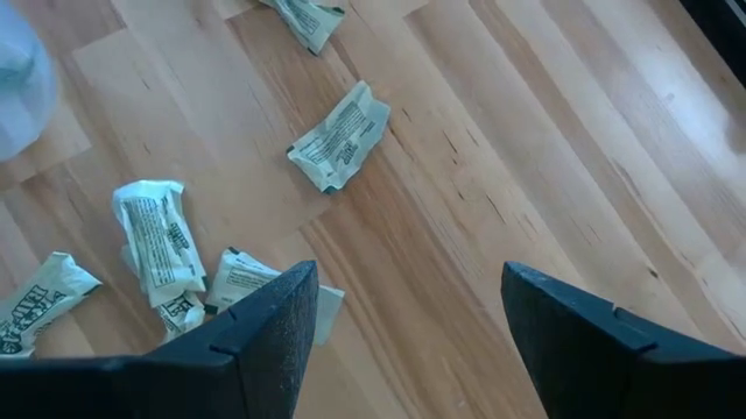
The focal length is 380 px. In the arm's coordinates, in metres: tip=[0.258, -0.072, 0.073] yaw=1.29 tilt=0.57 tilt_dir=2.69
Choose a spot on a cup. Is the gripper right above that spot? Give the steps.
Cup: pixel (21, 87)
Where the gripper would land: (380, 280)
Offset right in the image ≈ -0.174 m
Offset up in the image ≈ 0.088 m
Image right, in the arm's axes = (cos(yaw), sin(yaw)) = (cos(1.29), sin(1.29)) = (0.277, 0.961)
Image up, in the arm's axes = (-sin(yaw), cos(yaw)) = (-0.961, 0.277)
Move = offset right × image right + offset up × image up = -0.174 × (0.277, 0.961) + 0.088 × (-0.961, 0.277) = (-0.133, -0.143) m
Target = tip + move = (0.258, -0.072) + (-0.133, -0.143) = (0.125, -0.215) m
Length of the move = √((-0.133)² + (-0.143)²) = 0.195 m
Lined up (within 0.02 m)? 0.195 ≥ 0.02, so no
